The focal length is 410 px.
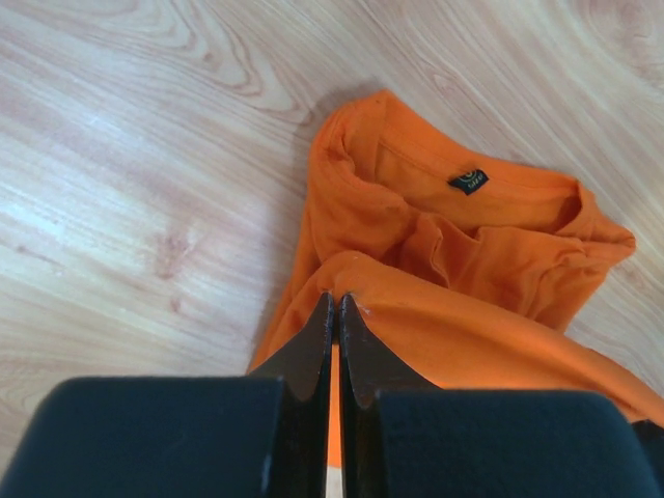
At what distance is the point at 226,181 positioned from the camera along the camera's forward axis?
0.684ft

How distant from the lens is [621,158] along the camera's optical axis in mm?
273

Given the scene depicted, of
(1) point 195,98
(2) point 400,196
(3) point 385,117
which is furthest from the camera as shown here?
(2) point 400,196

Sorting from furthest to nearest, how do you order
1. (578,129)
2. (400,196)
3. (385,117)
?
(578,129)
(400,196)
(385,117)

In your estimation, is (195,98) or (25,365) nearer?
(195,98)

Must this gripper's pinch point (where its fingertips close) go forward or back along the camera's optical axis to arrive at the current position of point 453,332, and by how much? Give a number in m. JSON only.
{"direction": "forward", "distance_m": 0.032}

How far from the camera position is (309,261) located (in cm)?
22.3

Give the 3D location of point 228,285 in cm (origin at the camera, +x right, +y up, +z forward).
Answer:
(-6.3, -1.9, 23.0)

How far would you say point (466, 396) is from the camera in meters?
0.033

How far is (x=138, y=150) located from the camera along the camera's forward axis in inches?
7.55

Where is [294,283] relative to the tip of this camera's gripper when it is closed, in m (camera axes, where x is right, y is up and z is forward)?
(-0.025, 0.002, 0.083)

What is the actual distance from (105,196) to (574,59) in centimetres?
27.0

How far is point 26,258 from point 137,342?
2.75 inches

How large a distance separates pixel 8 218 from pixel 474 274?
10.15 inches

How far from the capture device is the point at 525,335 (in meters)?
0.191

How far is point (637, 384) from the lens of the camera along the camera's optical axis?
218mm

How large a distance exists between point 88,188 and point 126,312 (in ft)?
0.229

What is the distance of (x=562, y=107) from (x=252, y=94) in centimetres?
18.7

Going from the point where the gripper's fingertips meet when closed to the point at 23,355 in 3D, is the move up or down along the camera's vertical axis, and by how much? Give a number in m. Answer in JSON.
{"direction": "down", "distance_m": 0.035}

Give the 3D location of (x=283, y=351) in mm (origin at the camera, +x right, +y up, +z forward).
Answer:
(-13, -23, 93)

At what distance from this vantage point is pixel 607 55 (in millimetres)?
241

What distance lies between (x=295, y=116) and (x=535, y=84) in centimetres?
14.4

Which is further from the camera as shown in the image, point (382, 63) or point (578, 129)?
point (578, 129)

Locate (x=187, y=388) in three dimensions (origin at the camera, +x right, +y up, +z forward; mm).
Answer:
(-12, -11, 33)

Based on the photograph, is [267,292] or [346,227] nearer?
[346,227]

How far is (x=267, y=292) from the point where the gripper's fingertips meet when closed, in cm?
9.8

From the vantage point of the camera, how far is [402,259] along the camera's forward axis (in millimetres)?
242
